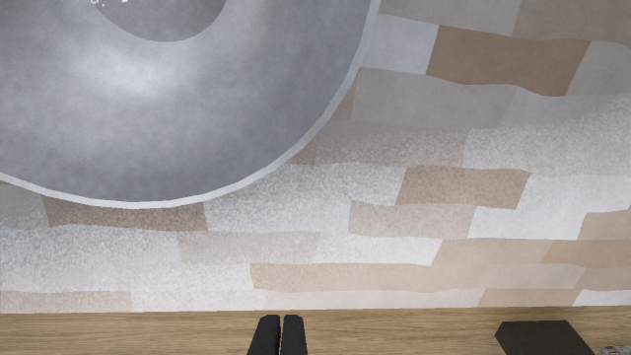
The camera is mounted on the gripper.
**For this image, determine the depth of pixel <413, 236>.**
Pixel <413, 236> sits 24.5 centimetres from the camera.

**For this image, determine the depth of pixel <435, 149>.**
Pixel <435, 149> sits 21.3 centimetres from the camera.

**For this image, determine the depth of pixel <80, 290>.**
Pixel <80, 290> sits 23.3 centimetres from the camera.

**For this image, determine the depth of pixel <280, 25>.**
Pixel <280, 25> sits 15.3 centimetres from the camera.

